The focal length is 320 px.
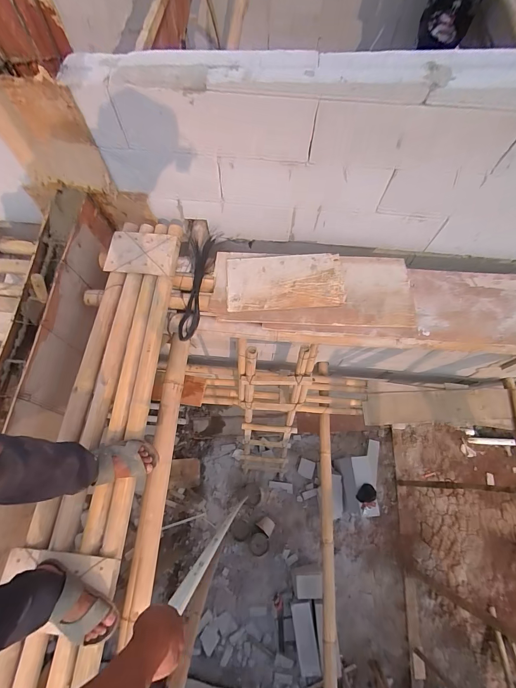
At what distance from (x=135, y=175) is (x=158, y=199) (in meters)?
0.118

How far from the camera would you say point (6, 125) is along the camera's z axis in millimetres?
1032

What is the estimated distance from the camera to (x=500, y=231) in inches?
51.36

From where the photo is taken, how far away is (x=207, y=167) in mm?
1134

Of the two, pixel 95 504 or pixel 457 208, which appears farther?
pixel 457 208

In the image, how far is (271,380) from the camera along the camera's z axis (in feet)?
6.932

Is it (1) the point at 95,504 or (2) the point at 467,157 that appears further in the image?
(2) the point at 467,157

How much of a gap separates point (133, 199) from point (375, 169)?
91.1 cm

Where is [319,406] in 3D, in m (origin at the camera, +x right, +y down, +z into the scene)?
(0.541, 0.545, 2.814)

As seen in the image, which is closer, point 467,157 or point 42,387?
point 467,157

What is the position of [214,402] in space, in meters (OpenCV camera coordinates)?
(-0.386, 0.512, 2.813)

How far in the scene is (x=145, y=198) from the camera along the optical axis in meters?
1.263

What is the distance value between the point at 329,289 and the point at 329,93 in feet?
1.911

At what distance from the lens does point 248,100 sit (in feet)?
2.904

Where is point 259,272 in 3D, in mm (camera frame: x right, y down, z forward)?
(7, -268, 1205)

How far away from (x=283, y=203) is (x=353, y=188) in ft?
0.870

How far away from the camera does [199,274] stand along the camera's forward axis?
1.262 m

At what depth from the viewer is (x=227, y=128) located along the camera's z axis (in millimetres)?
978

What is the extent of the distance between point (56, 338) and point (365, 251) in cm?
132.4

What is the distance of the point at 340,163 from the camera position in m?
1.091

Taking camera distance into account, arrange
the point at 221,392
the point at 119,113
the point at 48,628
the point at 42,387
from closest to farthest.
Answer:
the point at 48,628
the point at 119,113
the point at 42,387
the point at 221,392

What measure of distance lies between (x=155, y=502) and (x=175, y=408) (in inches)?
12.13

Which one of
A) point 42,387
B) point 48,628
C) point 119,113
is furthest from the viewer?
point 42,387
